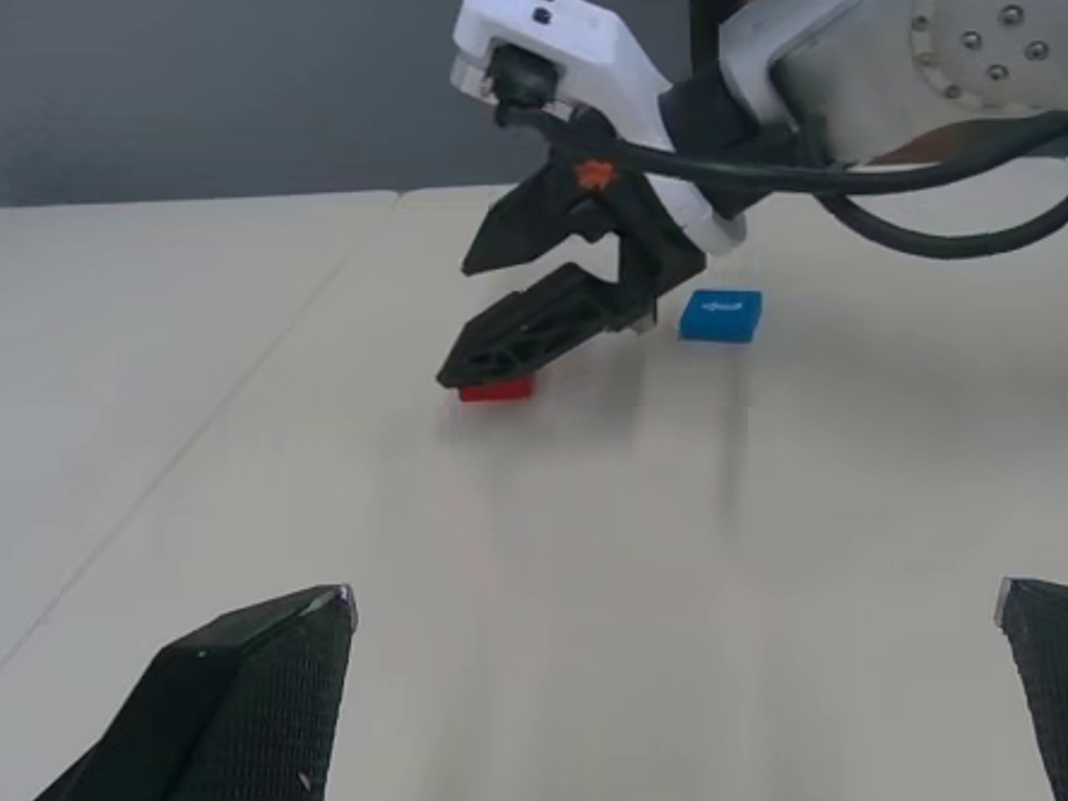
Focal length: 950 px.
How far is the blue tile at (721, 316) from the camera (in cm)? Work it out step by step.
Physical span ≈ 3.3 cm
Edges: (682, 315), (759, 318)
Apparent span = sqrt((759 - 682)^2 + (318 - 315)^2) = 77 px
Distance from the camera = focal length * physical span / apparent span = 950 * 3.3 / 77 = 40.7 cm
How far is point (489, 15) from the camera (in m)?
0.283
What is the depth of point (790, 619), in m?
0.290
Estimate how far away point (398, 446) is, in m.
0.389
